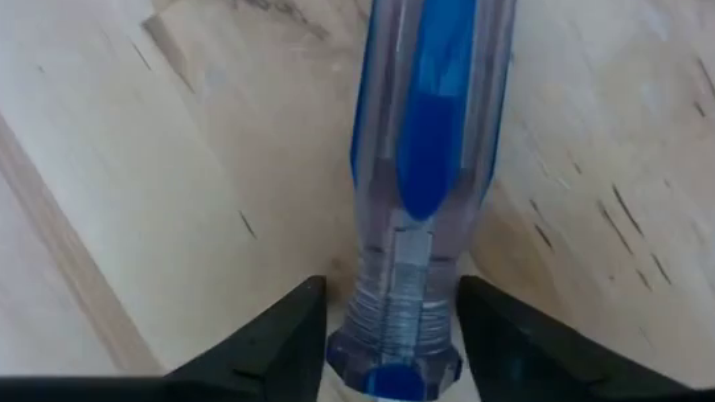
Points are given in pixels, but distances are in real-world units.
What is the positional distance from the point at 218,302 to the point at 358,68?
0.07 meters

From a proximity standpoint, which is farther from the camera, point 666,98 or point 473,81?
point 666,98

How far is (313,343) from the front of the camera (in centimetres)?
8.4

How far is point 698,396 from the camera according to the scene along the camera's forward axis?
0.04 meters

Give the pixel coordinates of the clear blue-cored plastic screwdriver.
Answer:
(426,150)

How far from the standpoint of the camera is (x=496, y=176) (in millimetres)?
103

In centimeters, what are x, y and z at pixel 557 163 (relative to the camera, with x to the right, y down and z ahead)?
(4.8, -0.9, 10.2)

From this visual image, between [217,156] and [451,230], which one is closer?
[451,230]

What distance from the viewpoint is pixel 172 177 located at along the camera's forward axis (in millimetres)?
107

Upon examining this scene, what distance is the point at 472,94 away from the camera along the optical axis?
0.07 metres

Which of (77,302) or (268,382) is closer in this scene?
(268,382)

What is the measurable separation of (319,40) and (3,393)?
0.292 ft

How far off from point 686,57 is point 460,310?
7.8 cm

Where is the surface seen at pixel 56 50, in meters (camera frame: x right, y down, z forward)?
(-0.075, -0.037, 0.105)

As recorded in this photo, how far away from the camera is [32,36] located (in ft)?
0.34

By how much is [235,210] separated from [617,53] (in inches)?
3.86

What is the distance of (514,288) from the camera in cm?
10.6

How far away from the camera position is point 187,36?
4.06 inches
